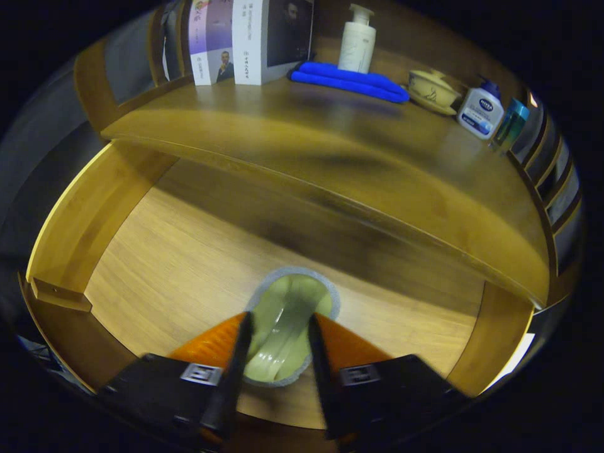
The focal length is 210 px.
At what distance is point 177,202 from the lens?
0.206 meters

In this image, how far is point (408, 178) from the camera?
0.102m

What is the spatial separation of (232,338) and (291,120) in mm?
162

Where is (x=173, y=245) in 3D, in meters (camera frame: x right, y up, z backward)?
(-0.130, -0.021, -0.180)

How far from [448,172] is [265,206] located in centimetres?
17.5

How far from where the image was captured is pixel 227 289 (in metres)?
0.165

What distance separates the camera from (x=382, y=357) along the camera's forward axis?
0.247 ft

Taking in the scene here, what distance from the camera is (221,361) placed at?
0.233ft

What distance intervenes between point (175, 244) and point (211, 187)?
0.087 metres

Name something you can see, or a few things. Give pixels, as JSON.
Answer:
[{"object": "lidded tea bowl", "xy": [432, 92]}, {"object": "countertop stand books", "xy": [248, 40]}, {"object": "folded blue cloth", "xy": [349, 80]}, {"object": "white pump bottle", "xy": [357, 40]}, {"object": "slatted rail", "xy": [553, 177]}, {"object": "teal bottle", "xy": [511, 125]}]

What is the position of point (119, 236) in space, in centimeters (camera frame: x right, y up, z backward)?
(-21.4, -1.1, -17.2)

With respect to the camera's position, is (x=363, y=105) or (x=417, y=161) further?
(x=363, y=105)

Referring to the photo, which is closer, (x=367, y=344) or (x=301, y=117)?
(x=367, y=344)

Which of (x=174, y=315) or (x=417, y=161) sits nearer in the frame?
(x=417, y=161)

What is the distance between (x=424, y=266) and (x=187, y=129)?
0.266m

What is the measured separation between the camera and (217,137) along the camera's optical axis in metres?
0.108

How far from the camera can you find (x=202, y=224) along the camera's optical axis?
0.640ft

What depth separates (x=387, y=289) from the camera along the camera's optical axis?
0.182 metres
